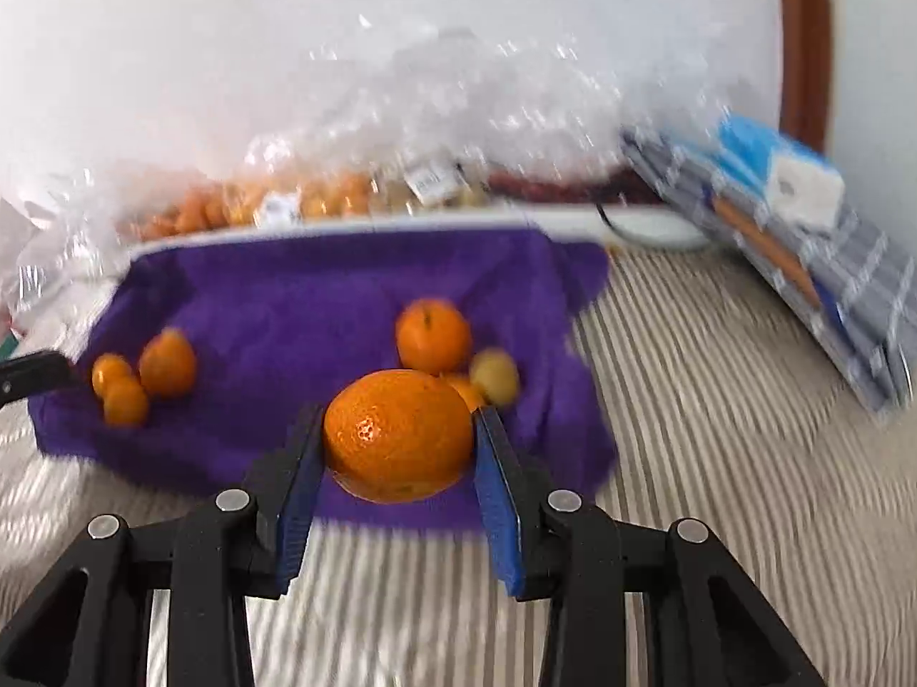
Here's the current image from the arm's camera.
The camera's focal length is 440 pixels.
Applying a synthetic depth-of-field filter focused right near the lens, which would lose more detail, the orange at x=399, y=430 or the yellowish fruit at x=494, y=375?
Answer:
the yellowish fruit
If the purple towel at x=284, y=320 is the target, which direction of camera turn would correct the aim, right or left?
Answer:
left
